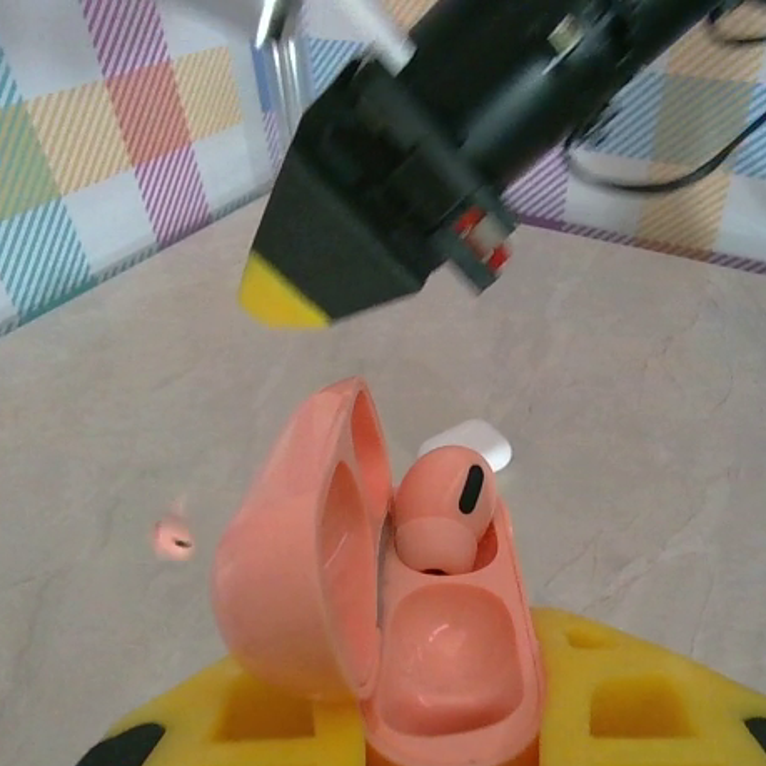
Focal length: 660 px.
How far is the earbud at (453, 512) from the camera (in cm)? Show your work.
Real size ≈ 1.4 cm
Edges: (396, 494), (488, 524)
Size in the image = √((488 − 396)² + (524 − 494)²) = 97 px
Depth = focal length × real size / size in the image = 660 × 1.4 / 97 = 9.5 cm
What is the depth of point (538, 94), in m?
0.19
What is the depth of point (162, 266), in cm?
68.4
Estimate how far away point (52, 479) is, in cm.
44.4
